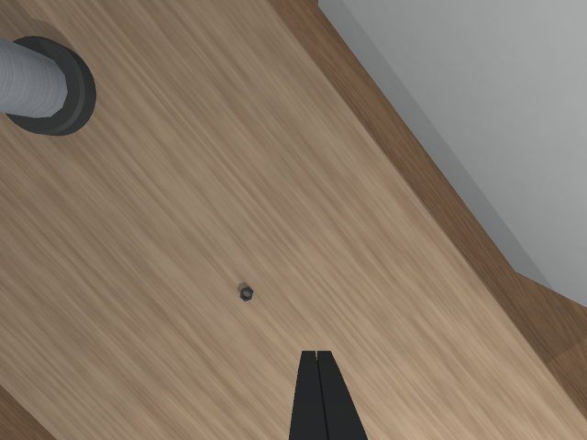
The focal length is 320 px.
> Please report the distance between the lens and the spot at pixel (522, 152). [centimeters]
68.9 cm
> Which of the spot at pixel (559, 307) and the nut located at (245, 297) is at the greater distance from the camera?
the spot at pixel (559, 307)
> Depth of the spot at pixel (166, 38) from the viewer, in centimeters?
31.5 cm
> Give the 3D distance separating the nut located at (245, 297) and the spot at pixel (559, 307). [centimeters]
145.4 cm
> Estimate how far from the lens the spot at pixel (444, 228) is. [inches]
48.7 in
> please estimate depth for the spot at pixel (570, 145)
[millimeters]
555 mm
